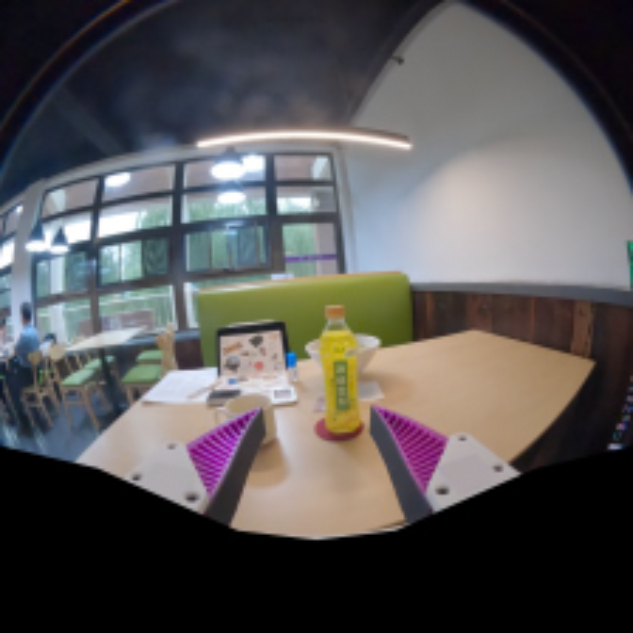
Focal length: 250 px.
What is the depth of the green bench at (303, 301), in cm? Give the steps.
True size ≈ 37.4 cm
Edges: (301, 278), (307, 342)
Size in pixels = √((307 − 301)² + (342 − 278)²) = 64 px
Distance from the camera = focal length × true size / size in pixels = 250 × 37.4 / 64 = 146.1 cm
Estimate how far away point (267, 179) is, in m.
2.826
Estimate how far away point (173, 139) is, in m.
2.065
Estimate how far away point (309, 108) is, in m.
2.107
